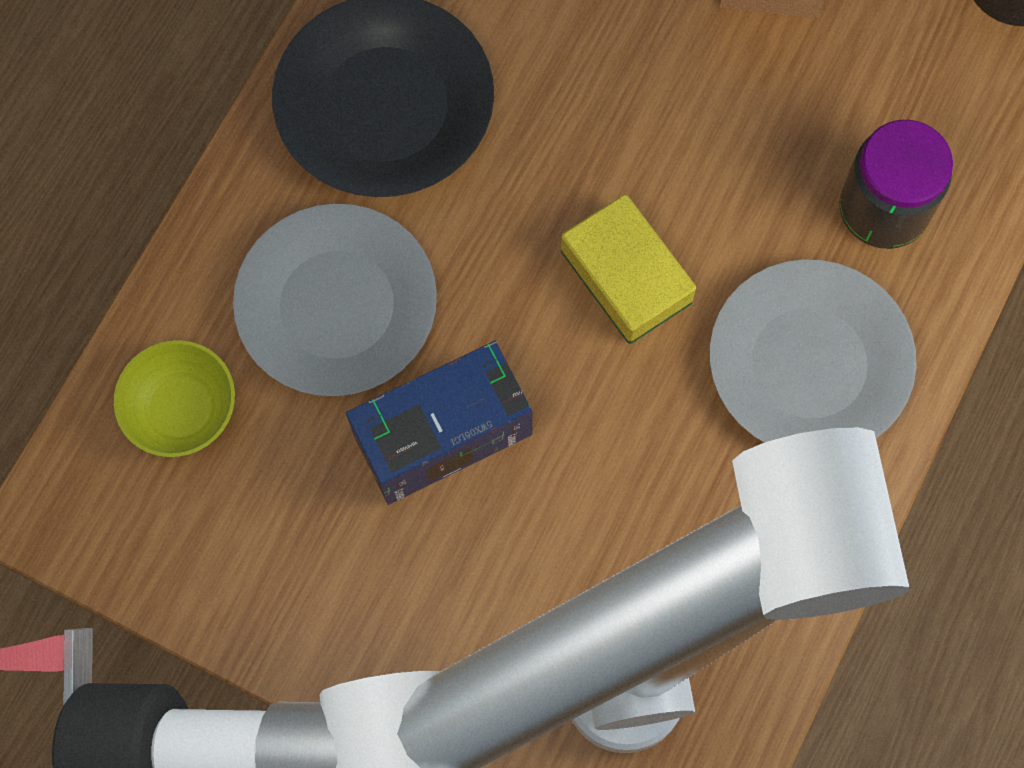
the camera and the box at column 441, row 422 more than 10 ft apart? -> No
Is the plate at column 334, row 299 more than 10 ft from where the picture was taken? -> No
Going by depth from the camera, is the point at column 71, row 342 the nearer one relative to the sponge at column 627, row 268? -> No
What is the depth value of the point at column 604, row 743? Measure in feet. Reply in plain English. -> 4.6 ft from the camera.
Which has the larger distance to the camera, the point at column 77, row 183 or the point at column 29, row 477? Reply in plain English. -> It's the point at column 77, row 183.
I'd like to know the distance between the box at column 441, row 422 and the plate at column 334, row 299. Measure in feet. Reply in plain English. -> Somewhere around 0.6 ft.
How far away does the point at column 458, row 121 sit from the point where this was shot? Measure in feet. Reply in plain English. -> The depth is 5.2 ft.
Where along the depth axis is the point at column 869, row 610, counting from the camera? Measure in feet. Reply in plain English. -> The point at column 869, row 610 sits about 7.1 ft away.
